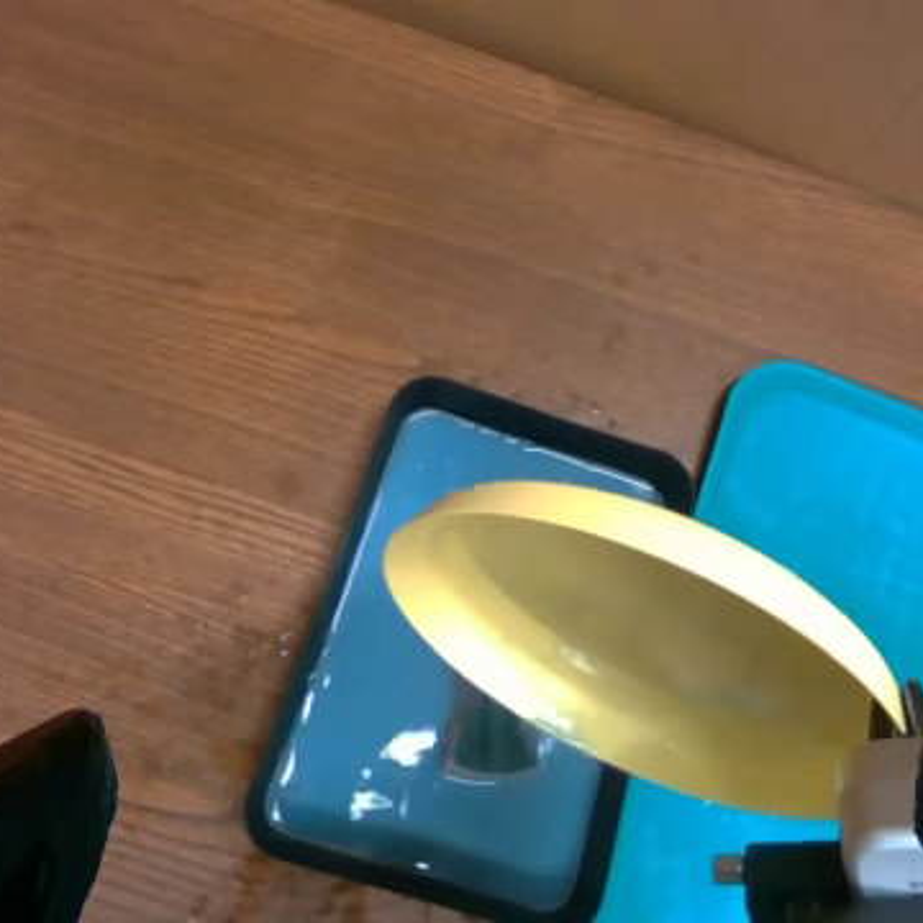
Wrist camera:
Say whether the arm needs to shift left or right to align with the small dark-rimmed blue tray at x=367, y=693.
Answer: left
How far must I push the gripper forward so the fingertips line up with the small dark-rimmed blue tray at x=367, y=693 in inches?
Answer: 11.4
